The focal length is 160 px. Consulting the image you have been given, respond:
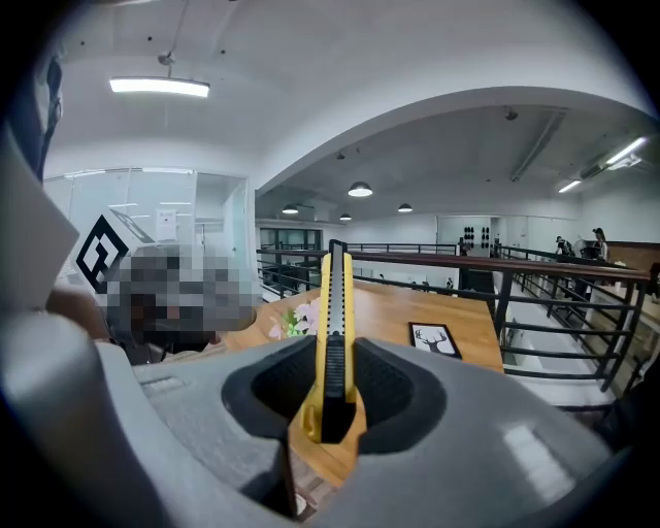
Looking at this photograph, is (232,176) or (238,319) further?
(232,176)

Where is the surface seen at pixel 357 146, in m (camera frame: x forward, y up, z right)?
(3.024, 2.573, 0.537)

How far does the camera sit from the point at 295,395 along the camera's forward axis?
0.258 feet

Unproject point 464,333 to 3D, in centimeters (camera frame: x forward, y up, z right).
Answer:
(44.6, -27.0, 48.8)

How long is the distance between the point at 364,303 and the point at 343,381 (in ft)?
2.42

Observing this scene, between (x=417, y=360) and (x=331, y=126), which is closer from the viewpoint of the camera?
(x=417, y=360)

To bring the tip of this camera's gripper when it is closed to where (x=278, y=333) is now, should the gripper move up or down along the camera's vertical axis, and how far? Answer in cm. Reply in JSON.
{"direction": "down", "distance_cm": 13.3}

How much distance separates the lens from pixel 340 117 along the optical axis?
4.076ft

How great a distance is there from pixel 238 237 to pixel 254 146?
1886mm

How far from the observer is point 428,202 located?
4.91 meters

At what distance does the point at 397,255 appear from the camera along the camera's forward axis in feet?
3.70

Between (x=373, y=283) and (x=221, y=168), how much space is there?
3.08 meters

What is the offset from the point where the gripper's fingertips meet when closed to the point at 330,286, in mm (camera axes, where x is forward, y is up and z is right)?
(22, 32, 5)

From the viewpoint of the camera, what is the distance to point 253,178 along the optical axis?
265.2 centimetres

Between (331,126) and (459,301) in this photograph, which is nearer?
(459,301)

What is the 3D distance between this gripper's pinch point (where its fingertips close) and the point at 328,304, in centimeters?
2.3

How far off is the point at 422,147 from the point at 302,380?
13.995 ft

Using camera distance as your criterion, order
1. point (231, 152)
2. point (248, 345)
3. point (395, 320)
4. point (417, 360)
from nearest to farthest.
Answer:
point (417, 360) → point (248, 345) → point (395, 320) → point (231, 152)

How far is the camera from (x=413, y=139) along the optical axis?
8.393 ft

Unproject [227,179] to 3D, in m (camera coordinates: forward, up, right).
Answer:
(2.411, 1.535, -2.004)

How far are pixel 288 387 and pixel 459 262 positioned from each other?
112.0cm

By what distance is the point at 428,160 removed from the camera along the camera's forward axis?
318.0 cm

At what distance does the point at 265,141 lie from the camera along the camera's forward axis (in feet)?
7.91

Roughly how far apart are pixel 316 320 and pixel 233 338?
381 mm

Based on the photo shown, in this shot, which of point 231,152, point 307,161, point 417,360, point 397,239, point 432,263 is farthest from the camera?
point 397,239

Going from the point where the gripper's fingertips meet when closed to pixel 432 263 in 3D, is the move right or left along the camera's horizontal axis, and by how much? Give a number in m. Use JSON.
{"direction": "right", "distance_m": 0.676}

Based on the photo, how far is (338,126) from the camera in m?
1.28
